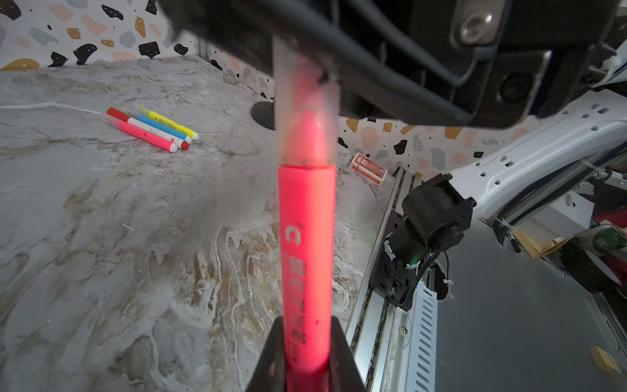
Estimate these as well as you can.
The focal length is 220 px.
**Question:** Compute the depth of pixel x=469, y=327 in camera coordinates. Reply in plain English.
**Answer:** That's 36.7 cm.

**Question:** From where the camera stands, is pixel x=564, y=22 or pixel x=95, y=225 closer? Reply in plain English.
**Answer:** I'd say pixel x=564, y=22.

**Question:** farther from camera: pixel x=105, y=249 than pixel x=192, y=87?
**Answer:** No.

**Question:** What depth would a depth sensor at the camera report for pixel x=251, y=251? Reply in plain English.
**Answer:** It's roughly 32.3 cm from the lens.

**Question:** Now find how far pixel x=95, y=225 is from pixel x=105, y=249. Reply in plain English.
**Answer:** I get 3.7 cm.

